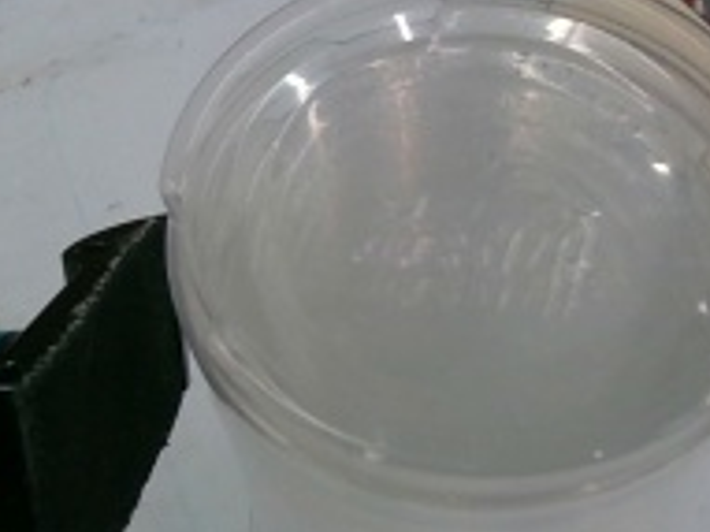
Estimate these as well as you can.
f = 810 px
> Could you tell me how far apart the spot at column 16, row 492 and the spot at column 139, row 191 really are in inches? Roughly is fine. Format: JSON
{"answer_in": 10}
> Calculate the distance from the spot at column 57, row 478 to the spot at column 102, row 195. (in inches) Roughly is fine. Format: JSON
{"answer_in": 10}
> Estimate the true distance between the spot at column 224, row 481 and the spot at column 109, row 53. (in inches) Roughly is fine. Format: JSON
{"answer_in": 8}
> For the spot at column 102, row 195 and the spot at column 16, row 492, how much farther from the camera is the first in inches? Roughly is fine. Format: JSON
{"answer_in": 9}
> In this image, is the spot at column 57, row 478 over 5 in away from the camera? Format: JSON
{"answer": false}
